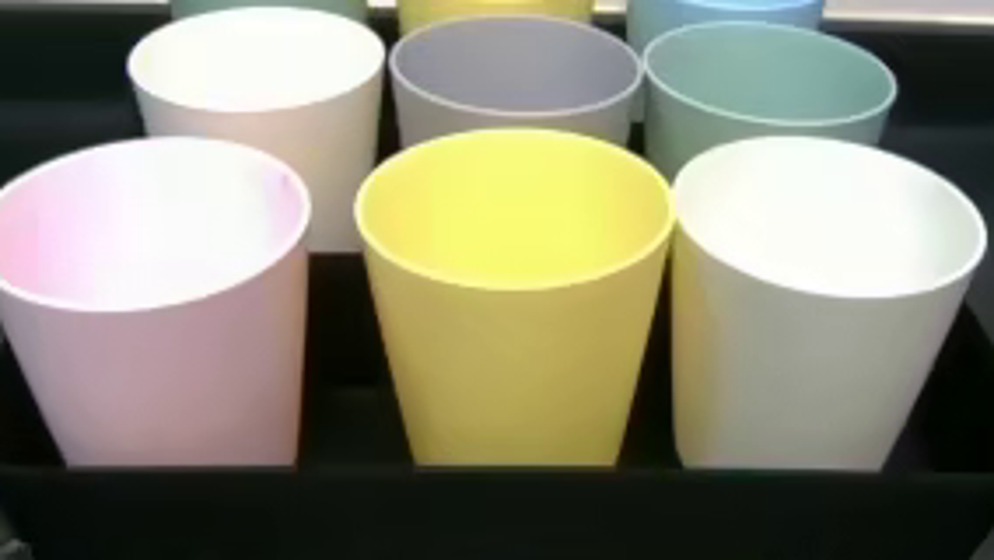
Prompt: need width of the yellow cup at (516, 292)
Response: 2.6 in.

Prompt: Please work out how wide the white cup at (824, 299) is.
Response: 2.6 in.

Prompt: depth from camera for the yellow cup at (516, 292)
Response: 9.7 in.

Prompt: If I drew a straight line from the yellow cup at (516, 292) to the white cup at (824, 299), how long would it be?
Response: 2.7 in.

